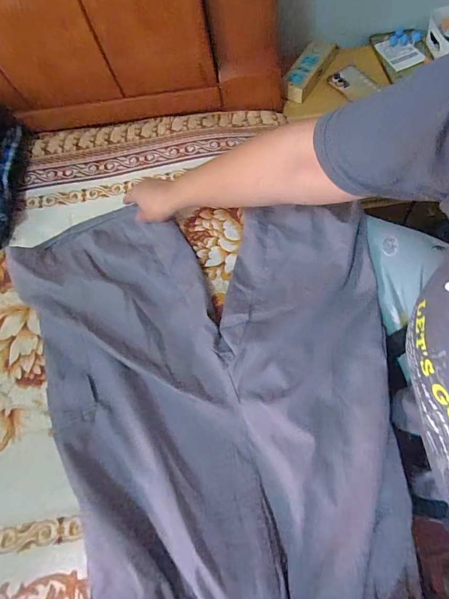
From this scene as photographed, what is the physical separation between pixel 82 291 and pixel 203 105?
1.382 feet

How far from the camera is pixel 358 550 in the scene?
443 millimetres

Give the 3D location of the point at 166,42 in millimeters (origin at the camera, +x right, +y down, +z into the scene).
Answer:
(-102, -456, 596)

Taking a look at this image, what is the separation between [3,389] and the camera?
1.965 feet

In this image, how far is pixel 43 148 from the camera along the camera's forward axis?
2.351 ft

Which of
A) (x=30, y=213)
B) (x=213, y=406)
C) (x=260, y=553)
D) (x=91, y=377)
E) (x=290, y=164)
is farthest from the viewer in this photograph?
(x=30, y=213)

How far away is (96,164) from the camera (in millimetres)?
680

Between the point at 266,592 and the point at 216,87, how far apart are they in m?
0.73

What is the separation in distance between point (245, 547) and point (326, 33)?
0.94 m

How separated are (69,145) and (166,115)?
0.19 meters

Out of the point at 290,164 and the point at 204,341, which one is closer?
the point at 290,164

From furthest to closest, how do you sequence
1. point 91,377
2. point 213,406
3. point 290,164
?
point 91,377
point 213,406
point 290,164

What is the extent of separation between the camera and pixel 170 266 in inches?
23.19

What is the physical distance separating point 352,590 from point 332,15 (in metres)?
0.95

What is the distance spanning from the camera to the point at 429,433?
1.026 feet

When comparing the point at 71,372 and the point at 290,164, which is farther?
the point at 71,372

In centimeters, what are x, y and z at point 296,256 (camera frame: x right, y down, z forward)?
(11.3, -7.2, 55.5)

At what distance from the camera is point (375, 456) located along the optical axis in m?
0.47

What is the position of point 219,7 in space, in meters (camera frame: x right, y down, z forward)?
(-0.011, -0.513, 0.569)

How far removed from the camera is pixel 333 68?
2.302 ft

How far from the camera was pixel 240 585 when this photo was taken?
0.44 metres

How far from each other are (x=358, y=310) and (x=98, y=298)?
1.224ft

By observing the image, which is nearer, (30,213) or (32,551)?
(32,551)
